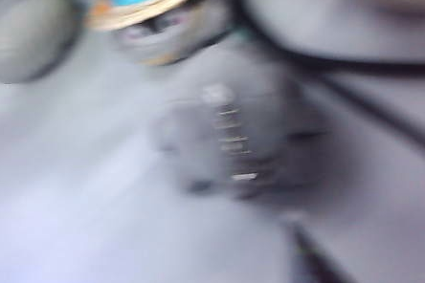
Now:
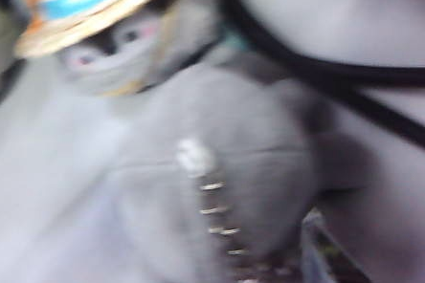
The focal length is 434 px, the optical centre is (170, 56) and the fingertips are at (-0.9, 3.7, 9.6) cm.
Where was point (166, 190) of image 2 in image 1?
[199, 114]
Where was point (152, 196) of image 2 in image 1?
[188, 119]
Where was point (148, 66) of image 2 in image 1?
[181, 44]
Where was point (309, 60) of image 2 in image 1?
[289, 52]
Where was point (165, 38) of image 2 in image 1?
[193, 26]
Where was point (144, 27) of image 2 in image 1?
[179, 17]
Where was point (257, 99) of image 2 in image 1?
[260, 67]
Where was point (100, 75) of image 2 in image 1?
[145, 47]
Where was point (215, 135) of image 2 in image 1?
[234, 83]
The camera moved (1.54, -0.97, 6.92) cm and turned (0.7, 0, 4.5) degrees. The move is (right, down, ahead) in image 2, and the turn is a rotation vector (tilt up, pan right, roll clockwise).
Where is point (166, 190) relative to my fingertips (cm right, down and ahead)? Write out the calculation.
Same point in image 1: (199, 114)
Lens distortion: small
Corrected for the turn = (199, 114) rotated by (-0.7, 0, -4.5) degrees = (204, 117)
Parallax in y = 117 - 190 = -73 px
Pixels from centre = 117 - 56 = 61 px
Depth = (focal length × move down - pixels from centre × move ahead) / parallax = (434 × (-0.97) - 61 × 6.92) / (-73) = (-420.98 - 422.12) / (-73) = -843.1 / (-73) = 11.5 cm
Right of the camera = (x - centre x) × depth / focal length = (166 - 170) × 11.5 / 434 = -0.1 cm
Down from the camera = (y - centre y) × depth / focal length = (190 - 56) × 11.5 / 434 = 3.6 cm
From the fingertips = (right, down, depth) - fingertips = (-0.1, 3.6, 11.5) - (-0.9, 3.7, 9.6) = (0.8, -0.1, 1.9) cm
Between the fingers? no
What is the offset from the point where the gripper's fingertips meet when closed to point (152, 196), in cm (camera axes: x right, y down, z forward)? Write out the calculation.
Same point in image 1: (188, 119)
Lens distortion: small
Corrected for the turn = (188, 119) rotated by (-0.7, 0, -4.5) degrees = (193, 123)
Parallax in y = 123 - 196 = -73 px
Pixels from centre = 123 - 56 = 67 px
Depth = (focal length × move down - pixels from centre × move ahead) / parallax = (434 × (-0.97) - 67 × 6.92) / (-73) = (-420.98 - 463.64) / (-73) = -884.62 / (-73) = 12.1 cm
Right of the camera = (x - centre x) × depth / focal length = (152 - 170) × 12.1 / 434 = -0.5 cm
Down from the camera = (y - centre y) × depth / focal length = (196 - 56) × 12.1 / 434 = 3.9 cm
From the fingertips = (right, down, depth) - fingertips = (-0.5, 3.9, 12.1) - (-0.9, 3.7, 9.6) = (0.4, 0.2, 2.5) cm
Between the fingers? no
